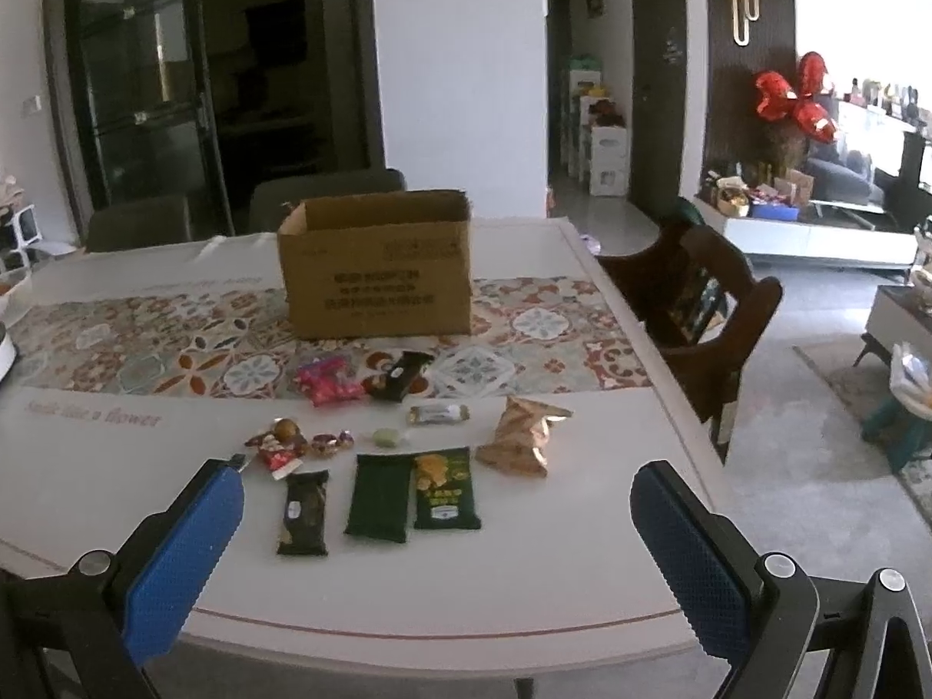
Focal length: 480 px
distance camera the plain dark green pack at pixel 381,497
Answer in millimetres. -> 371 millimetres.
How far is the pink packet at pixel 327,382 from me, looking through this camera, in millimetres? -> 488 millimetres.
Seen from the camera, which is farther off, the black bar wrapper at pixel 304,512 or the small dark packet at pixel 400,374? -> The small dark packet.
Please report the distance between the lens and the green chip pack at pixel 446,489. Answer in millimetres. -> 370 millimetres.
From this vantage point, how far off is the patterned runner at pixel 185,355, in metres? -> 0.585 metres.
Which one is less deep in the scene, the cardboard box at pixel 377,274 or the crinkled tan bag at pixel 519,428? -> The crinkled tan bag.
